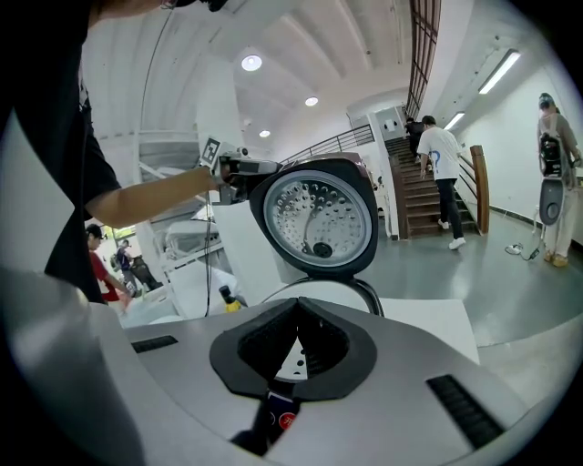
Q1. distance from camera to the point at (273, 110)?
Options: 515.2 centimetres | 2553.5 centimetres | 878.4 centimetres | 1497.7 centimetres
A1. 515.2 centimetres

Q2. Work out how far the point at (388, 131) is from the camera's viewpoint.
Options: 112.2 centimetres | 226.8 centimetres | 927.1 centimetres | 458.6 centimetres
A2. 458.6 centimetres

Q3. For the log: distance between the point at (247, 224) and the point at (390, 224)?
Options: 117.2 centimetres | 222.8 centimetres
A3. 222.8 centimetres

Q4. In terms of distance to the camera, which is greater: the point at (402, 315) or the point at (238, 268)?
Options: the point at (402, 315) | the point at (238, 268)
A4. the point at (238, 268)

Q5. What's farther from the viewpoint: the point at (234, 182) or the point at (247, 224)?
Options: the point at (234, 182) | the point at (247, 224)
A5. the point at (247, 224)

